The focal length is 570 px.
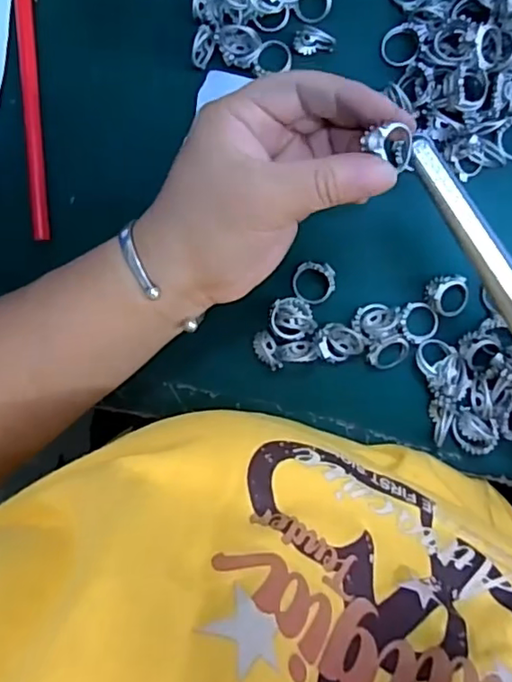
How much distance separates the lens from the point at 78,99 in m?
0.304

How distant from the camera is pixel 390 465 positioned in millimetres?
297

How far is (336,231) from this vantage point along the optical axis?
0.307 m

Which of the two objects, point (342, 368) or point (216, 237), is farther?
point (342, 368)

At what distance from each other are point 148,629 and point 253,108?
182 mm

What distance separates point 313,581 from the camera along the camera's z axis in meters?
0.195

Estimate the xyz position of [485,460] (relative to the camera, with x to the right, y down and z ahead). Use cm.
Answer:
(12.3, 6.1, 32.2)

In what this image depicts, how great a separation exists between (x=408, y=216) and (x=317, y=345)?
85 millimetres

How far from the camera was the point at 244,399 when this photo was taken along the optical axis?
33.1 centimetres

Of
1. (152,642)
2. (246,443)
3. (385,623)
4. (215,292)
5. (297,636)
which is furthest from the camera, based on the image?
(215,292)

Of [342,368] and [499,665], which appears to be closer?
[499,665]

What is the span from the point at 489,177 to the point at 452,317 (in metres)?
0.076

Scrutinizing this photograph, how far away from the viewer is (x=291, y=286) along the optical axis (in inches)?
12.37

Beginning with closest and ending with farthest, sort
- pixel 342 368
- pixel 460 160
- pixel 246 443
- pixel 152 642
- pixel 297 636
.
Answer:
pixel 152 642
pixel 297 636
pixel 246 443
pixel 460 160
pixel 342 368

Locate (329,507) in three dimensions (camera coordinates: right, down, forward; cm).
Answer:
(2.6, 5.8, 21.9)

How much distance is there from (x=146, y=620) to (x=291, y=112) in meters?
0.185

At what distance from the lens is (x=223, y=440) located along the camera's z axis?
0.737 feet

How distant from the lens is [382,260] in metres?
0.308

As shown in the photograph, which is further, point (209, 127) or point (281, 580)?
point (209, 127)

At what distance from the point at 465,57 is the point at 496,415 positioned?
0.183 metres

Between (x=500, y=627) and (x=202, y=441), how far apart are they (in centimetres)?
11.8

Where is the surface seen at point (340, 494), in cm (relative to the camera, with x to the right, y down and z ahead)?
(3.1, 5.5, 22.6)

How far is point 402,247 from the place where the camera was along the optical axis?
30.6cm
